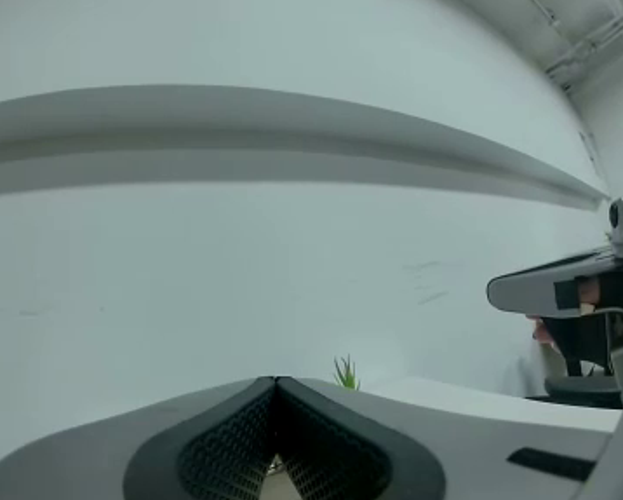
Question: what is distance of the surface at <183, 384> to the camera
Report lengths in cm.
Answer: Close to 48.6 centimeters.

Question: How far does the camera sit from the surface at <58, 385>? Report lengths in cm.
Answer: That's 37.0 centimeters.

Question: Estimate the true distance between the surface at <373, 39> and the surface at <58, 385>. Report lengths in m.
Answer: It's about 1.368 meters.

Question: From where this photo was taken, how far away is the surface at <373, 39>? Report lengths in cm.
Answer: It's about 78.9 centimeters away.

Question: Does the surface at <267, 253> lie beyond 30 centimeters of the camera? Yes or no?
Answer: Yes

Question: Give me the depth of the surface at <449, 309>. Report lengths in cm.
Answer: Looks like 83.9 centimeters.

